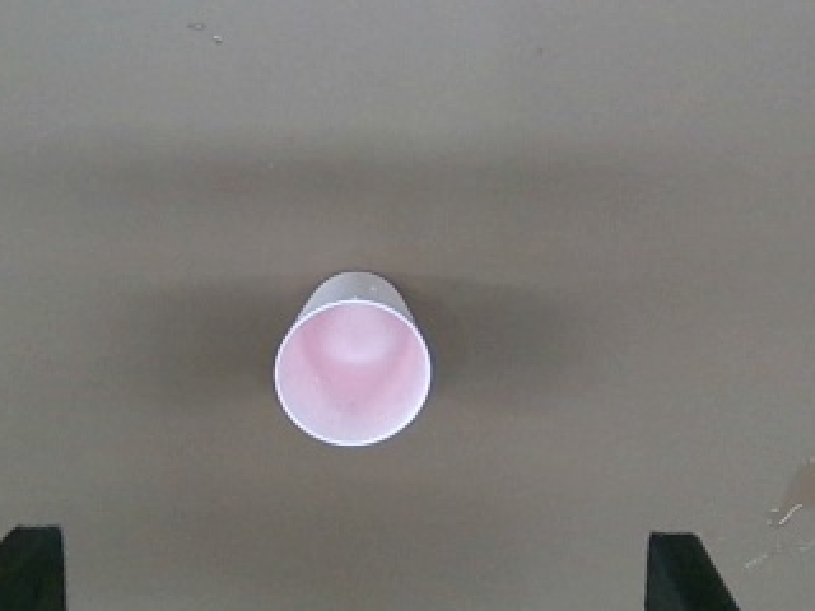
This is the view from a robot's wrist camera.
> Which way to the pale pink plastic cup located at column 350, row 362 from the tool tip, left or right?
Left, I think.
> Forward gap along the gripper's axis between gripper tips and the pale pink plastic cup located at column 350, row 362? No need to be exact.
Around 0.38 meters forward.
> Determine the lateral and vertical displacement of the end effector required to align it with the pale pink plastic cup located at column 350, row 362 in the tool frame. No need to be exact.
It's 0.03 meters left and 0.07 meters down.
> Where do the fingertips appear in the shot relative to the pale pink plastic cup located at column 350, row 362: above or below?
The fingertips appear below the pale pink plastic cup located at column 350, row 362 in the shot.
